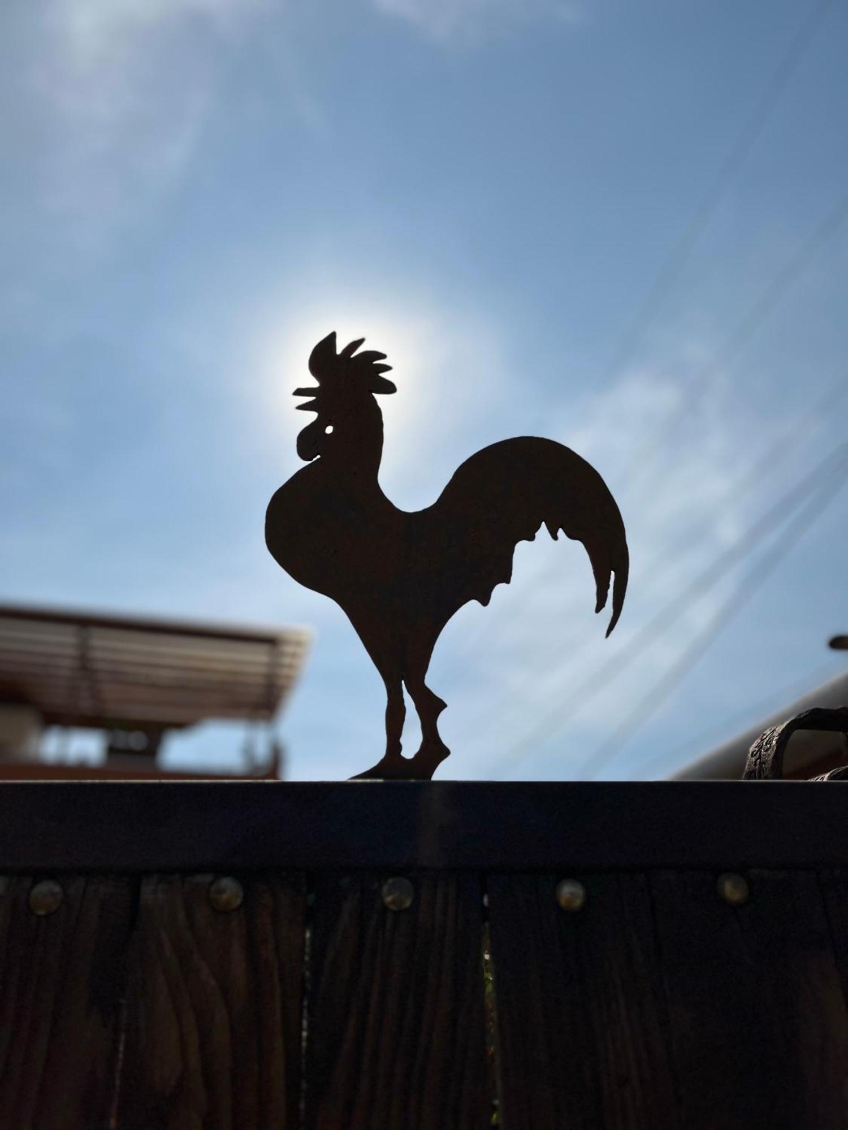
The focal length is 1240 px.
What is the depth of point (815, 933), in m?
0.594
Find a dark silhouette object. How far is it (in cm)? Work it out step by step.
Pixel: (420, 543)
Edges: (298, 435), (607, 631)
Apparent size = sqrt((607 - 298)^2 + (631 - 435)^2) = 366 px
Actual size: about 21.0 cm
Distance = focal length * actual size / apparent size = 1240 * 21.0 / 366 = 71.1 cm
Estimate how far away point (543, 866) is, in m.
0.586
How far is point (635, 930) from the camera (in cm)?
58.3
